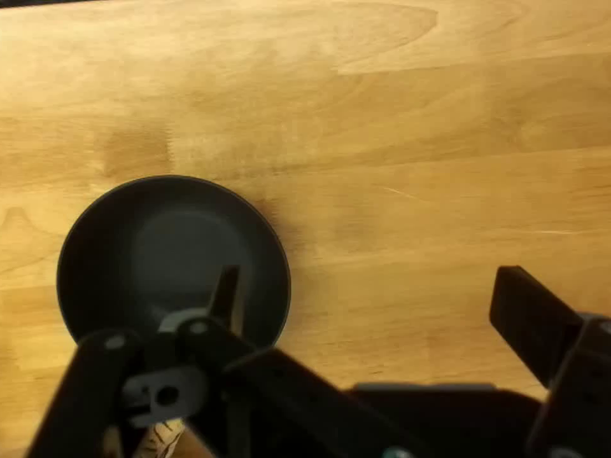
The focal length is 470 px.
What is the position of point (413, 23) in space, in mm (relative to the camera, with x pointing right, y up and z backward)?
(86, 165, -380)

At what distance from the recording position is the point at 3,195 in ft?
1.24

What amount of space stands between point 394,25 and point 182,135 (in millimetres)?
193

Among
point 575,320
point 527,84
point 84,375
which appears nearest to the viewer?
point 84,375

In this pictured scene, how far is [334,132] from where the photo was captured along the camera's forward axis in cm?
39.1

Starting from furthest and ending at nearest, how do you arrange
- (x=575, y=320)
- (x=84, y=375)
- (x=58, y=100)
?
(x=58, y=100) → (x=575, y=320) → (x=84, y=375)

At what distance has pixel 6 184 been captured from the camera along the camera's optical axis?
0.38m

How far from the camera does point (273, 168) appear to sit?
39.2cm

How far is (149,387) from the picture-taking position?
0.11m

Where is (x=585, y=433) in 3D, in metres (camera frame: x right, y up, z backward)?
(0.044, -0.032, -0.076)

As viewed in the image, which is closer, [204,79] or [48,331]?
[204,79]

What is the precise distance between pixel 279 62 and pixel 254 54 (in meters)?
0.02

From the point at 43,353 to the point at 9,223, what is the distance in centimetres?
12.0

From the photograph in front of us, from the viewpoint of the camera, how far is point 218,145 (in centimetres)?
38.5

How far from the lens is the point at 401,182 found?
0.40 metres

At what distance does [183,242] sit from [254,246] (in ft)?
0.20

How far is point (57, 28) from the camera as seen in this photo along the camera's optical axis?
358 mm

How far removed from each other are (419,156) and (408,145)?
0.01 meters

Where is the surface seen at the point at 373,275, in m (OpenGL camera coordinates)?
(0.060, -0.041, -0.418)

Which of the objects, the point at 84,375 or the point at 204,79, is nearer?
the point at 84,375

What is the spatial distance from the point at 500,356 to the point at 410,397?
393 millimetres

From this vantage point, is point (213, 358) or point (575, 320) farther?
point (575, 320)

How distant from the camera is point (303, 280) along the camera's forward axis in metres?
0.41
